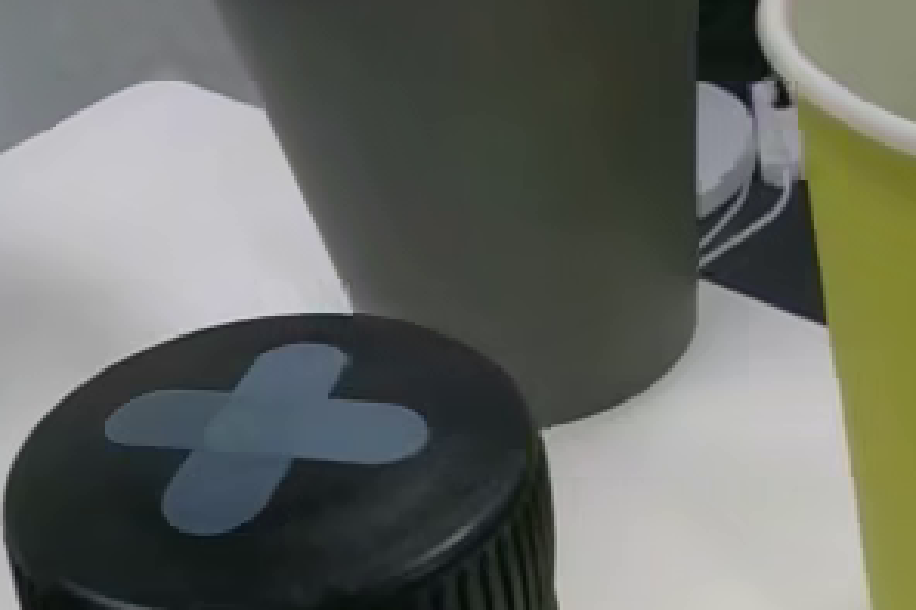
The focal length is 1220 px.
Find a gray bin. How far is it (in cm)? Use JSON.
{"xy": [481, 54], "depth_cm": 41.8}
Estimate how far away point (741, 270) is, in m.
1.893
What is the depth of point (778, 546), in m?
0.464
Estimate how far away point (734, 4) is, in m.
2.608
